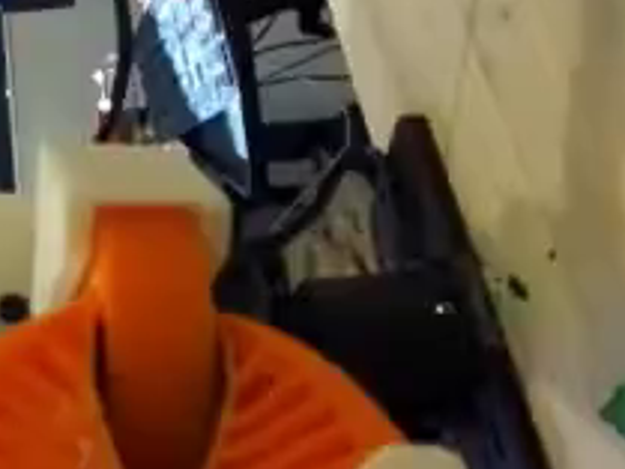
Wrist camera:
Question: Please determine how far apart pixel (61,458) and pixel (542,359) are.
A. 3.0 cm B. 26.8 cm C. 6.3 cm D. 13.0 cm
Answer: B

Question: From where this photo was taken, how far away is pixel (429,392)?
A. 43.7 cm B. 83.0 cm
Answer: A

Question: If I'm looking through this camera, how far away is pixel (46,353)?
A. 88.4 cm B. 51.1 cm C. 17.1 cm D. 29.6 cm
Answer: C

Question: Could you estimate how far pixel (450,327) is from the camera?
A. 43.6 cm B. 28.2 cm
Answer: A

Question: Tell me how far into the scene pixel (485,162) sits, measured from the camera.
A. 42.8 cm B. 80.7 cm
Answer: A

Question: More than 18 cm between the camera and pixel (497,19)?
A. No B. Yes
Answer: B

